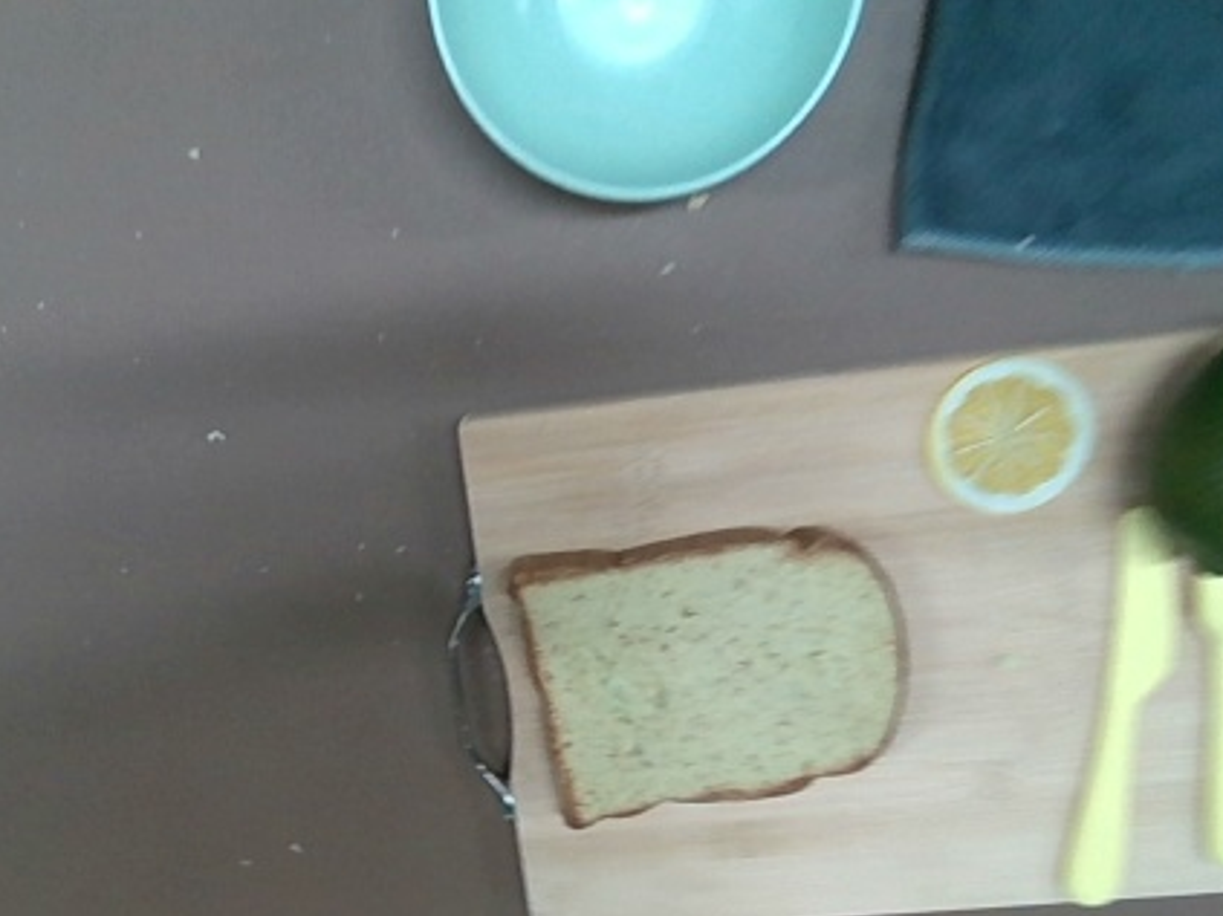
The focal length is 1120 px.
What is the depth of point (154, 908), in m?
0.53
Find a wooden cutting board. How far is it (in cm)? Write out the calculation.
Position in the image: (952, 824)
Edges: (506, 688), (1109, 619)
Span in the image = √((1109 − 506)² + (688 − 619)²) = 607 px
Physical span ≈ 24.0 cm
Distance = focal length × physical span ÷ span in the image = 1120 × 24.0 ÷ 607 = 44.3 cm
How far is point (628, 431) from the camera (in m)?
0.43
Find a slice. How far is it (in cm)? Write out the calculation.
Position in the image: (715, 666)
Edges: (541, 693), (904, 636)
Span in the image = √((904 − 541)² + (693 − 636)²) = 367 px
Physical span ≈ 14.2 cm
Distance = focal length × physical span ÷ span in the image = 1120 × 14.2 ÷ 367 = 43.3 cm
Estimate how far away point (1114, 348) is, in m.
0.40
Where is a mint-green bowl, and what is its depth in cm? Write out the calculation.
Position in the image: (643, 18)
Edges: (435, 30), (851, 30)
Span in the image = 851 − 435 = 416 px
Physical span ≈ 13.0 cm
Distance = focal length × physical span ÷ span in the image = 1120 × 13.0 ÷ 416 = 35.0 cm
